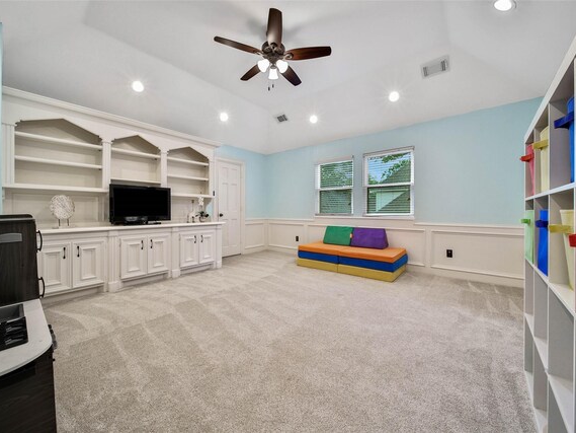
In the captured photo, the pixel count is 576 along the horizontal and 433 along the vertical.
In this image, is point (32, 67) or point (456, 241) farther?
point (456, 241)

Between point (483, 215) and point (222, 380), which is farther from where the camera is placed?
point (483, 215)

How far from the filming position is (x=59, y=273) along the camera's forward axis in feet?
9.58

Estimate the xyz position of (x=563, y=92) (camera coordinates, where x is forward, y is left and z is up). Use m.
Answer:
(1.09, -1.22, 0.55)

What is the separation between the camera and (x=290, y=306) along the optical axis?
285 cm

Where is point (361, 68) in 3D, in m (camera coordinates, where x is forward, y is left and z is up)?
(3.68, -1.11, 2.23)

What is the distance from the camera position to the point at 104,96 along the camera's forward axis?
3557mm

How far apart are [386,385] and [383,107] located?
419 centimetres

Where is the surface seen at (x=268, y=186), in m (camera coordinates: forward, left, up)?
(6.65, 0.53, 0.83)

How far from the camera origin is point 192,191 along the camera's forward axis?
499cm

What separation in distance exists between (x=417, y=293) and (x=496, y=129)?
2755 mm

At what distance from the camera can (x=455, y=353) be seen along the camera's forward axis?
77.4 inches

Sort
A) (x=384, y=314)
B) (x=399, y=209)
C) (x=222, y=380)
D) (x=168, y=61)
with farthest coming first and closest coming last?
(x=399, y=209) → (x=168, y=61) → (x=384, y=314) → (x=222, y=380)

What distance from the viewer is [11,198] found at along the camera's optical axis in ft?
9.91

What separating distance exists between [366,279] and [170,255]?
127 inches

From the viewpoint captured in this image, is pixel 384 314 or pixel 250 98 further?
pixel 250 98

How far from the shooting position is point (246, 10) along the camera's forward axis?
8.98ft

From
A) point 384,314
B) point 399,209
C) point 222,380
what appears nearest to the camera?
point 222,380

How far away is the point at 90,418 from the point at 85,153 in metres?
3.63

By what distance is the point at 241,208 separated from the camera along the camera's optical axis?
20.0 feet

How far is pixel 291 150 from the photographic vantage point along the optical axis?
242 inches

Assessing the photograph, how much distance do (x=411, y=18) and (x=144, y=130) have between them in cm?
403

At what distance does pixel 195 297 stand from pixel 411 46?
14.1 feet
